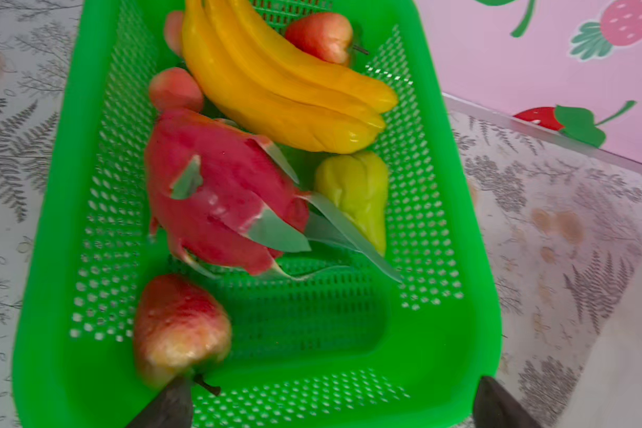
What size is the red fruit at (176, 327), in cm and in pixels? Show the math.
True size ≈ 6.6 cm
Edges: (156, 277), (192, 367)
Size in the image = sqrt((192 - 156)^2 + (367 - 277)^2) = 97 px
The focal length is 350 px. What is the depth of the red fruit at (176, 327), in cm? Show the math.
Depth = focal length * true size / size in the image = 350 * 6.6 / 97 = 23.8 cm
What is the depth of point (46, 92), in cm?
30.4
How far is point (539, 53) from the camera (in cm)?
41.0
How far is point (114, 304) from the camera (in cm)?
22.2
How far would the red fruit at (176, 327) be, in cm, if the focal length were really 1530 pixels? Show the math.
Depth = focal length * true size / size in the image = 1530 * 6.6 / 97 = 104.1 cm
